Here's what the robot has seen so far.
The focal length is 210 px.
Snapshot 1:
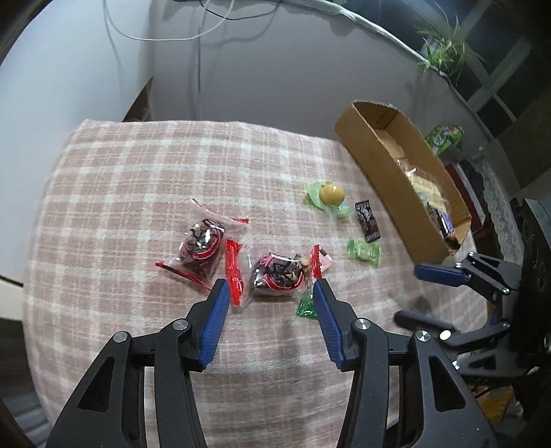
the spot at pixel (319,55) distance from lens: 17.4 in
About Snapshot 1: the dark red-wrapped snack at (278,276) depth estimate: 6.3 in
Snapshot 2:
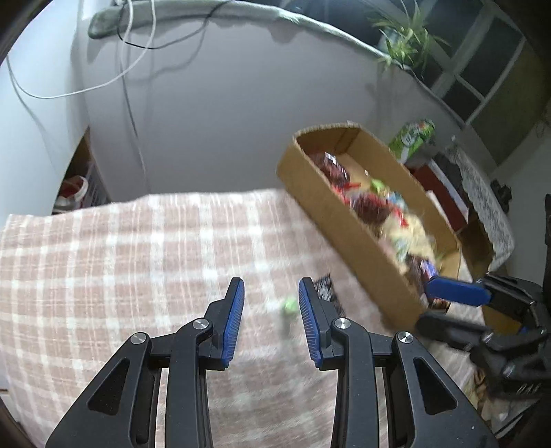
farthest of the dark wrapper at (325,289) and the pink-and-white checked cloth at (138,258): the dark wrapper
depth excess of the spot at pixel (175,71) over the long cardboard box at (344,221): 6.5 in
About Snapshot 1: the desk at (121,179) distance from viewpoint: 7.0 in
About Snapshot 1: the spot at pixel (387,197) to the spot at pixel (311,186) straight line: 4.5 in
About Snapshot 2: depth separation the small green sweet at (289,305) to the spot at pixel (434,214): 2.8 in
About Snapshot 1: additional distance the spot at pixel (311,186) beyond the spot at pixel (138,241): 2.9 in
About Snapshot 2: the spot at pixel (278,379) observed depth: 5.8 in
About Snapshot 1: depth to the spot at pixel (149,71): 15.7 in
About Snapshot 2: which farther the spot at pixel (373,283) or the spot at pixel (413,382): the spot at pixel (373,283)
